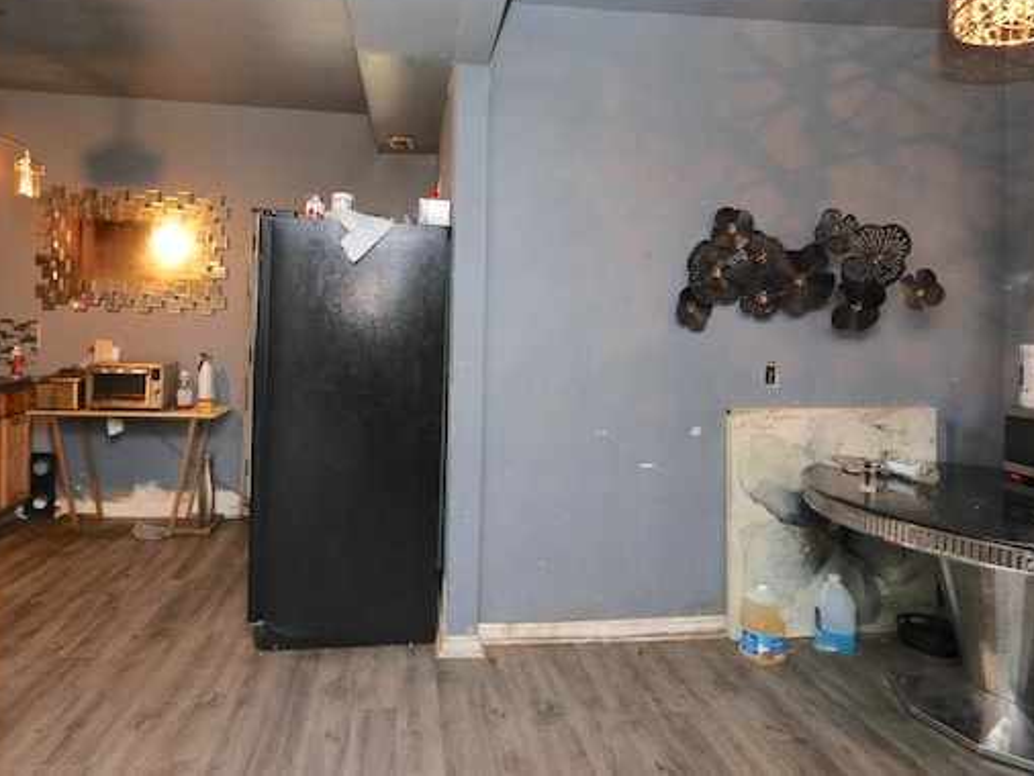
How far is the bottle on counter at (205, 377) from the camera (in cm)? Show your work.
Endpoints: (204, 352), (206, 410)
Real size: about 37.7 cm
Size in pixels = sqrt((206 - 204)^2 + (410 - 352)^2) = 58 px
Focal length: about 590 px
Distance = focal length * real size / size in pixels = 590 * 37.7 / 58 = 383.5 cm
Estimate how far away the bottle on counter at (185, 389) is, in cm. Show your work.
Endpoints: (185, 370), (185, 408)
Real size: about 25.0 cm
Size in pixels = 408 - 370 = 38 px
Distance = focal length * real size / size in pixels = 590 * 25.0 / 38 = 388.2 cm
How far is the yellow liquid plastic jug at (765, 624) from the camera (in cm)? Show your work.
Endpoints: (762, 583), (762, 665)
Real size: about 34.0 cm
Size in pixels = 665 - 583 = 82 px
Distance = focal length * real size / size in pixels = 590 * 34.0 / 82 = 244.6 cm
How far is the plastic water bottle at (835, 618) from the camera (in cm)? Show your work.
Endpoints: (835, 573), (835, 653)
Real size: about 34.2 cm
Size in pixels = 653 - 573 = 80 px
Distance = focal length * real size / size in pixels = 590 * 34.2 / 80 = 252.2 cm
